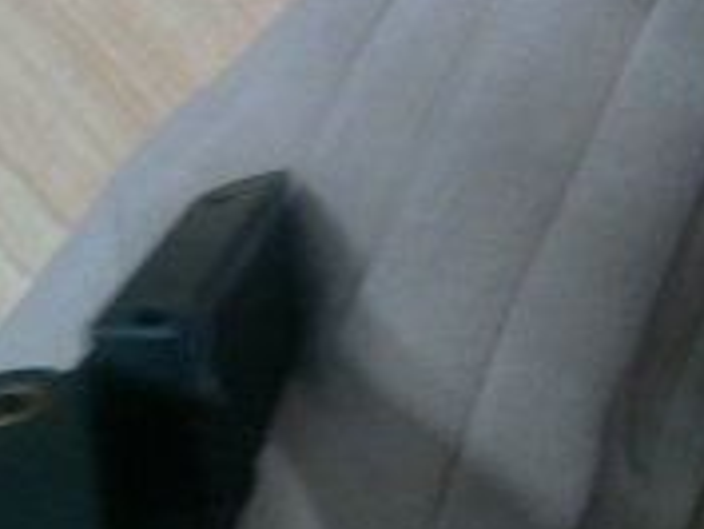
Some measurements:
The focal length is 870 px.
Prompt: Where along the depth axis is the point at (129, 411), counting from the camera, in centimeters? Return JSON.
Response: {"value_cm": 7.0}

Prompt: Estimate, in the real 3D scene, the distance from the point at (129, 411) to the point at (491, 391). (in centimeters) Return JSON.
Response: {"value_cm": 3.1}

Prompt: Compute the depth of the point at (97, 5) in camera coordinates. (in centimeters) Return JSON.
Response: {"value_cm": 16.9}

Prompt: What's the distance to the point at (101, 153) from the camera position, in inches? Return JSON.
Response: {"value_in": 6.1}

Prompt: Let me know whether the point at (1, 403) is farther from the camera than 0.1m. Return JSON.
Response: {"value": false}

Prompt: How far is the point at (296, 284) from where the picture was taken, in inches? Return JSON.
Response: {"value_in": 3.7}

